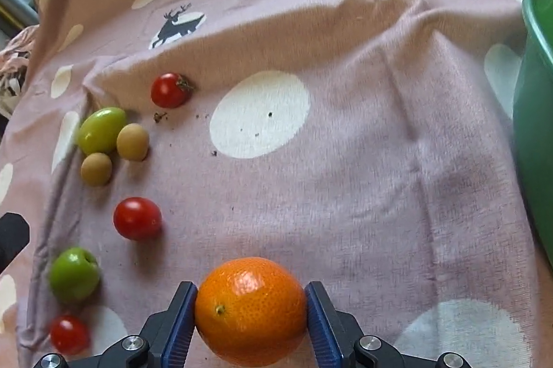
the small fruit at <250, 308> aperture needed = 41 mm.
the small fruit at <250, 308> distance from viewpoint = 94 mm.
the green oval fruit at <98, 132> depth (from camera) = 195 mm.
